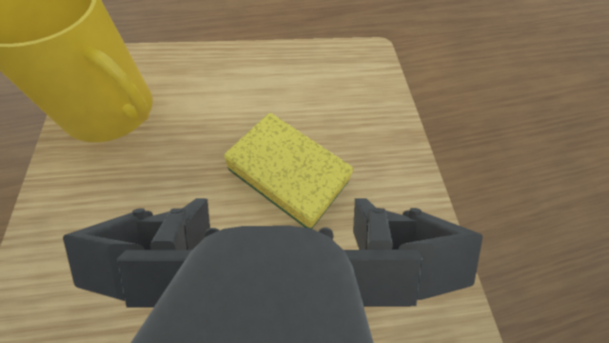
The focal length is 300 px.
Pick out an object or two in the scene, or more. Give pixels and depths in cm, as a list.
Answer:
- sponge (288,170): 26.8 cm
- mug (71,69): 22.9 cm

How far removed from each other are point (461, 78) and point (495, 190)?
0.501 feet

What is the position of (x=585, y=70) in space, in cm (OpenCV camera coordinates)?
(37.1, -13.4, 39.9)

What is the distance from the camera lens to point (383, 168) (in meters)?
0.307

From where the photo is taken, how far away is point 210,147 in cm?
30.6

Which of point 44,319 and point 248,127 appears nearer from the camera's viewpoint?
point 44,319

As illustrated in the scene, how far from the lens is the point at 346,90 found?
0.355m

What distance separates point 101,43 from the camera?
0.238 meters

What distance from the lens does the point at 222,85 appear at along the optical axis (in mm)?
346

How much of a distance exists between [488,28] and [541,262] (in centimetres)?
32.9

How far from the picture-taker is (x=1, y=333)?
220 millimetres

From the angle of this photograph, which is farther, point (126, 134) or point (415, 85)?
point (415, 85)

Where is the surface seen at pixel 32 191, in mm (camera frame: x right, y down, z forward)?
(-245, 18, 272)

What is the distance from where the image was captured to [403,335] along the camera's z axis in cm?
23.6

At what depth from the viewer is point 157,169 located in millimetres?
291

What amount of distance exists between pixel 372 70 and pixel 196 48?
0.716ft

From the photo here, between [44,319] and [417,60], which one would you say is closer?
[44,319]

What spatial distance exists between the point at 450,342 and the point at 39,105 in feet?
1.277
